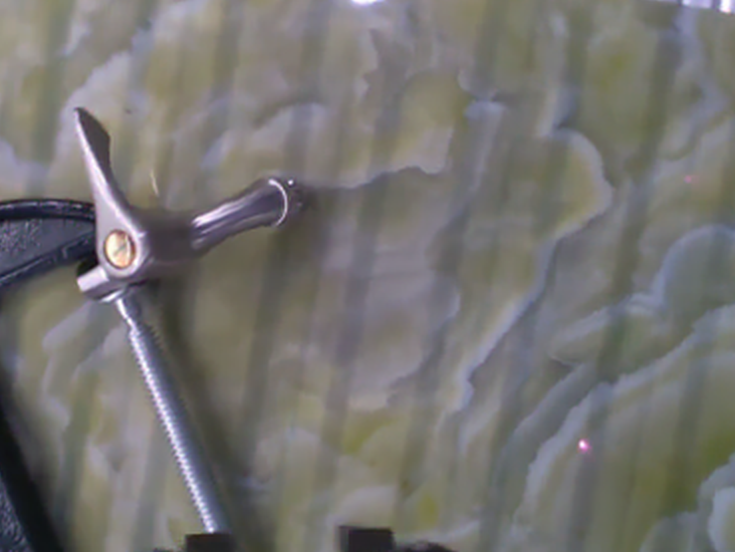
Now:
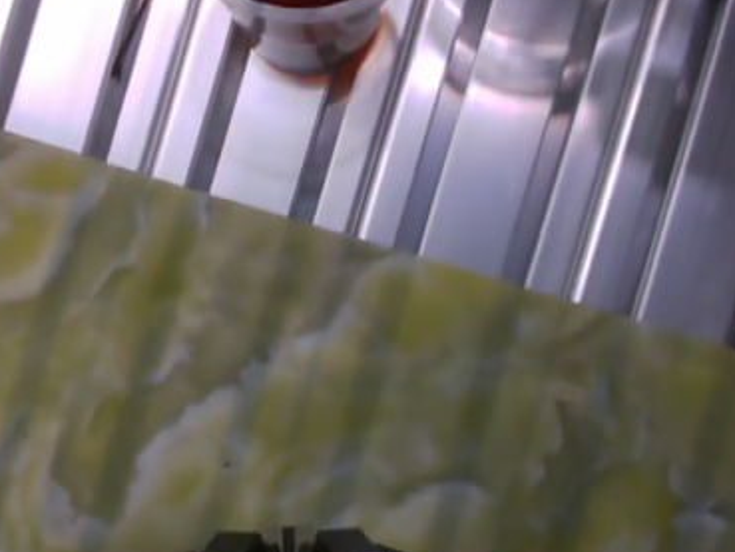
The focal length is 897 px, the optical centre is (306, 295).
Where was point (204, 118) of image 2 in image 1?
out of view
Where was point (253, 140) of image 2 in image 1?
out of view
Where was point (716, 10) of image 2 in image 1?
out of view
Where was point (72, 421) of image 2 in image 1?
[8, 91]
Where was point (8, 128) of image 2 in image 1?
out of view
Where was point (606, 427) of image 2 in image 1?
[412, 45]
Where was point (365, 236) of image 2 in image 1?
out of view
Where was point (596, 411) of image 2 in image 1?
[403, 34]
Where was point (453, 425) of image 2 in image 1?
[297, 59]
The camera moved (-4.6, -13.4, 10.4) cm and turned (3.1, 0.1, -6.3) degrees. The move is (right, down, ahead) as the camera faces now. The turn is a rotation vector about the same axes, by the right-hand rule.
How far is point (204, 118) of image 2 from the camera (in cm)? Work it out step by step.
In image 1: out of view, so can't triangulate
Estimated depth ≈ 33.0 cm
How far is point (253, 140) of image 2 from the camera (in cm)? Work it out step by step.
In image 1: out of view, so can't triangulate
Estimated depth ≈ 32.9 cm
